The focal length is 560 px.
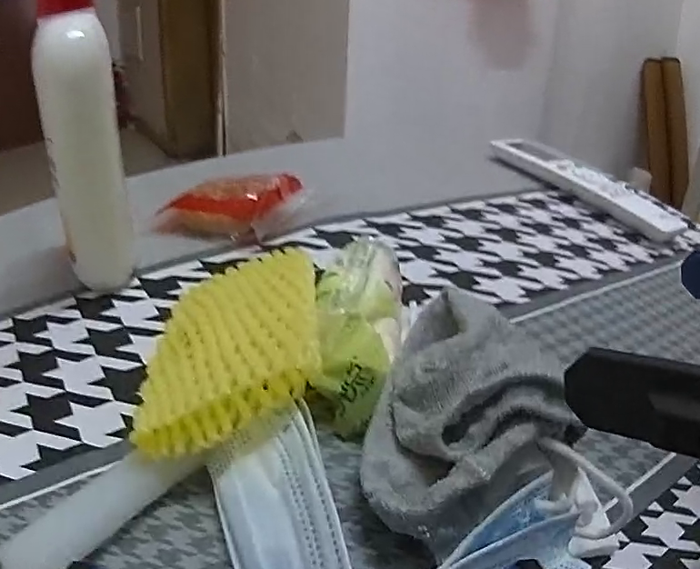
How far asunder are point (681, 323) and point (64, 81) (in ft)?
1.15

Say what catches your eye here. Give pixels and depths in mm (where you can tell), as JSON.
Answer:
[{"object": "white foam strip", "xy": [106, 508], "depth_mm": 152}, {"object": "yellow foam net", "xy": [229, 354]}]

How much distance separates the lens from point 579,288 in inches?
12.28

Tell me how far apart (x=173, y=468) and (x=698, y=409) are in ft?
0.50

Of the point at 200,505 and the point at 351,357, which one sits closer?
the point at 200,505

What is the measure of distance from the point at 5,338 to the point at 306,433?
7.14 inches

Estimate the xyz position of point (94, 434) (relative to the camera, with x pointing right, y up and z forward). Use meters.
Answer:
(-0.098, -0.054, 0.192)

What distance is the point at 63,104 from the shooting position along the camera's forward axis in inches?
8.79

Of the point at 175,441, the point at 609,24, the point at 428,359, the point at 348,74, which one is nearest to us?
the point at 175,441

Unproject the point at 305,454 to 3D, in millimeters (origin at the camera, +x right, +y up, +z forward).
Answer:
(-12, -47, 150)

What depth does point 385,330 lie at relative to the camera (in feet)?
0.68

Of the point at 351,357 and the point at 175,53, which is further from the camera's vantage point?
the point at 175,53

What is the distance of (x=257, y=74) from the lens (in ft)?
5.65

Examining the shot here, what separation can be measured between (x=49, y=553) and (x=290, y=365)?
0.312 feet

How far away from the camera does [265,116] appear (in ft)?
5.77

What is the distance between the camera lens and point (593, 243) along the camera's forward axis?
1.216 ft

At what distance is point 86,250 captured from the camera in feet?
0.85

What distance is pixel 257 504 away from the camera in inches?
5.83
